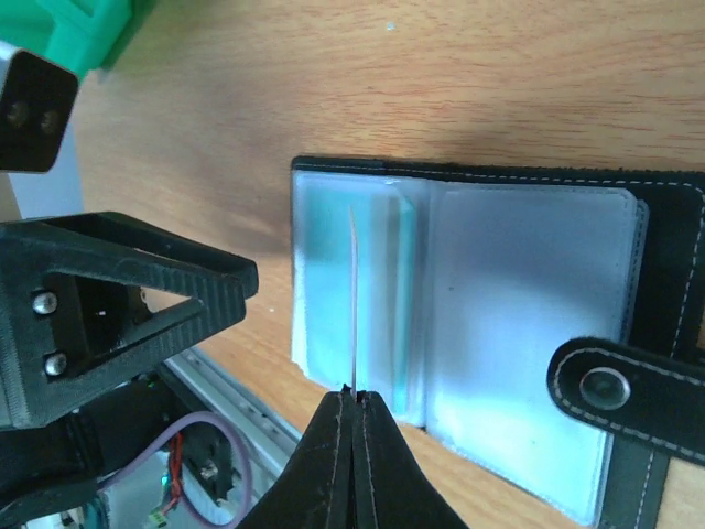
- The surface at [97, 273] and the surface at [686, 99]: which is further from the camera?
= surface at [97, 273]
- Estimate depth: the surface at [141, 271]. Measure in inches. No need to be exact. Number only.
= 6
- need distance the surface at [315, 339] to the surface at [97, 273]
Measure in inches. No need to be exact. Number only.
= 4
- Range to the surface at [315, 339]? Measure in inches. No need to be exact. Number only.
= 8
- Identify the one closer to the camera: the surface at [151, 200] or the surface at [437, 317].
= surface at [437, 317]
- What's the depth of the surface at [413, 117] in this frame? Measure in inches. No need to be exact. Number only.
= 6
